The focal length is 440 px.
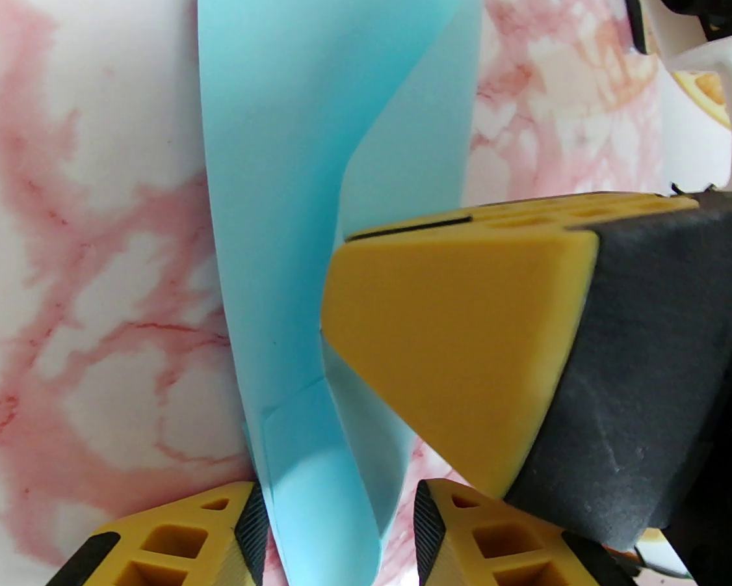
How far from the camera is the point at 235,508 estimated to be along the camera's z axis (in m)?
0.074

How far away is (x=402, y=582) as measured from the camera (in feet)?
0.532

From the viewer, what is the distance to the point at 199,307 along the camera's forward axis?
0.244ft

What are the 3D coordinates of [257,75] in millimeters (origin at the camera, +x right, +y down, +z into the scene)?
(-18, -38, 68)

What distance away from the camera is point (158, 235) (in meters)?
0.066

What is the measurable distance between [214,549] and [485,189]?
4.75 inches

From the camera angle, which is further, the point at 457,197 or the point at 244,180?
the point at 457,197

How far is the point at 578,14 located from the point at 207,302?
235 millimetres

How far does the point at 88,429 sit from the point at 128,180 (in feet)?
0.142

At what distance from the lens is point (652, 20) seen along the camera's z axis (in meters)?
0.075

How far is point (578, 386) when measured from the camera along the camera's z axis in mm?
47

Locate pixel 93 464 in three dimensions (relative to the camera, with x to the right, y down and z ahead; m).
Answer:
(-0.049, 0.032, 0.063)

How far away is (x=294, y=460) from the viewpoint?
0.097m

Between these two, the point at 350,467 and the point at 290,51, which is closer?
the point at 290,51

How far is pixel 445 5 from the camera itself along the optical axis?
9.9cm

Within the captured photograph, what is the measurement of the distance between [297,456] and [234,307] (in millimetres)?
41

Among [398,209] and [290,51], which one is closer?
[290,51]

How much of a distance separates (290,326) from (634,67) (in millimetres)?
380

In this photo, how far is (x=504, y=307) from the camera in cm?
4.8

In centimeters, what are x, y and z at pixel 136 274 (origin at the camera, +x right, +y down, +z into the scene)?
(-3.7, -0.3, 6.4)

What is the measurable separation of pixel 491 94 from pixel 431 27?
38 millimetres
